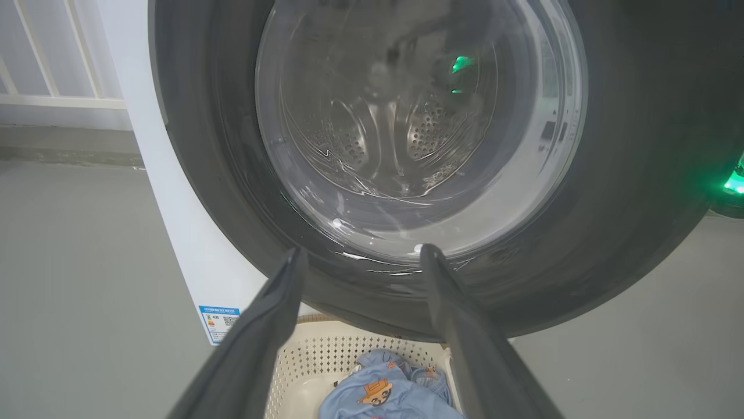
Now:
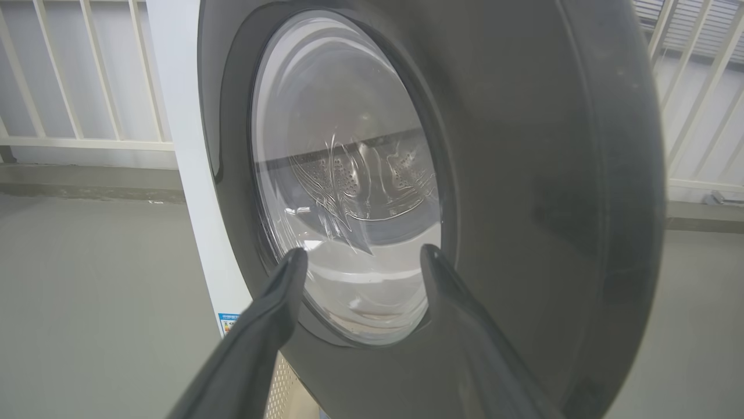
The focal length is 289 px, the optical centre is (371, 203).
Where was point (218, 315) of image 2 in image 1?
[199, 308]
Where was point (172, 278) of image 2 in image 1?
[155, 255]
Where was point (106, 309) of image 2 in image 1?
[79, 290]
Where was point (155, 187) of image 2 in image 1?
[139, 152]
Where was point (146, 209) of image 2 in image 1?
[130, 176]
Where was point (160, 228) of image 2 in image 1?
[144, 198]
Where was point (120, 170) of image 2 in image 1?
[101, 132]
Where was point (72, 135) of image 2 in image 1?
[46, 92]
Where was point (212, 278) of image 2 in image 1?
[188, 267]
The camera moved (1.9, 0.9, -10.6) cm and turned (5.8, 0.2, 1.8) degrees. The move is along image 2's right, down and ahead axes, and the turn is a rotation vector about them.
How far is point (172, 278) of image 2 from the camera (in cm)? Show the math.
Match in image 1: (155, 255)
Lens distortion: small
With the camera's turn undone = (155, 255) rotated by (-5.8, -0.2, -1.8) degrees = (150, 293)
Disparity in x = 150 − 172 = -22 px
Pixels from centre = 150 − 371 = -221 px
Depth = (focal length × move right − pixels from centre × move ahead) / disparity = (289 × 1.9 − (-221) × (-10.6)) / (-22) = (549.1 − 2342.6) / (-22) = -1793.5 / (-22) = 81.5 cm
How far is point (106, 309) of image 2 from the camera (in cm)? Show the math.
Match in image 1: (79, 290)
Lens distortion: too large to triangulate
Estimated depth ≈ 67.7 cm
